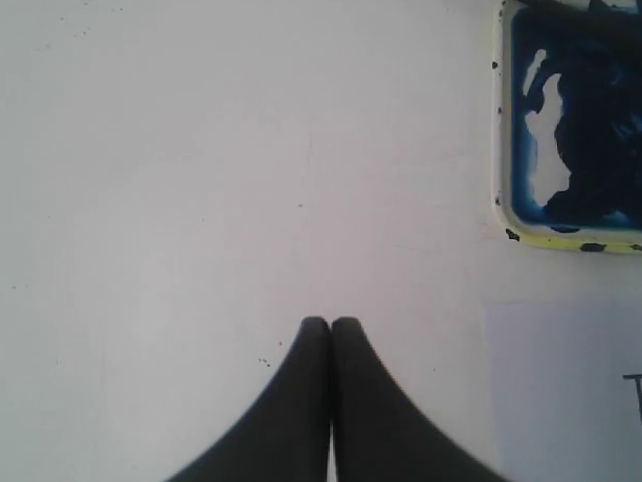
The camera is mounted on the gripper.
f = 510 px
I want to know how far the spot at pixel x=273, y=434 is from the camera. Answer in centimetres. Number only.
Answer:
7.4
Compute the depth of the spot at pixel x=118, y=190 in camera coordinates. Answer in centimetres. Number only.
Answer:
37.0
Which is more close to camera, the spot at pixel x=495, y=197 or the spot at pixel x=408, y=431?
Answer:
spot at pixel x=408, y=431
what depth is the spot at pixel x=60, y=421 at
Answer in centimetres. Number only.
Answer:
34.9
